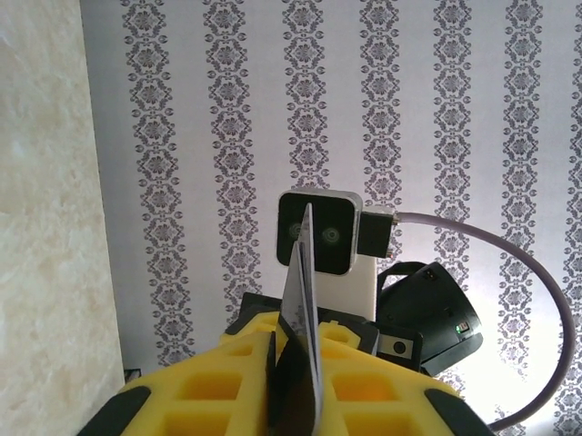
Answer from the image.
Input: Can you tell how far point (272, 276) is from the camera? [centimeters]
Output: 66.8 cm
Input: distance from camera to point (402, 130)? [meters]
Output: 0.653 m
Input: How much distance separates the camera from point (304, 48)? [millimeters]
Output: 623 mm
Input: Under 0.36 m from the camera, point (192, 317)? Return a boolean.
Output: False
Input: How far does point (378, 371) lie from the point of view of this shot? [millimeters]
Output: 71 mm
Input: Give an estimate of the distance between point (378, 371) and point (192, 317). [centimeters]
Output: 64.1 cm
